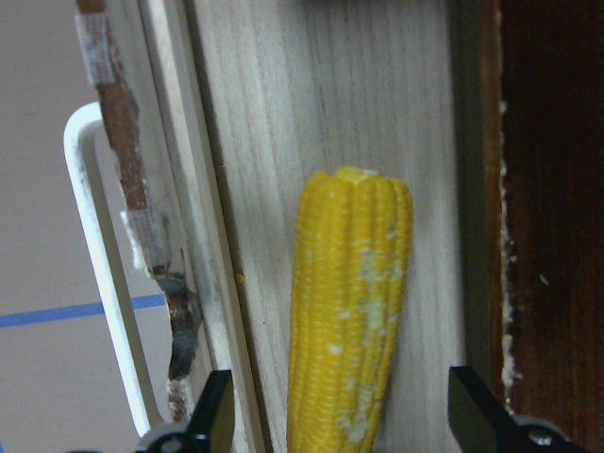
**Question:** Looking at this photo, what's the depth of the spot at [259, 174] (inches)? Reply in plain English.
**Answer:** The spot at [259, 174] sits about 8.4 inches away.

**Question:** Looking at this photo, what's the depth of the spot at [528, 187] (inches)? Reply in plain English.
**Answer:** The spot at [528, 187] sits about 5.2 inches away.

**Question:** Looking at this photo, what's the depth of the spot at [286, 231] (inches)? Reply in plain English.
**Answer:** The spot at [286, 231] sits about 8.7 inches away.

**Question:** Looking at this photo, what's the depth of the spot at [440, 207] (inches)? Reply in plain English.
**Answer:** The spot at [440, 207] sits about 8.8 inches away.

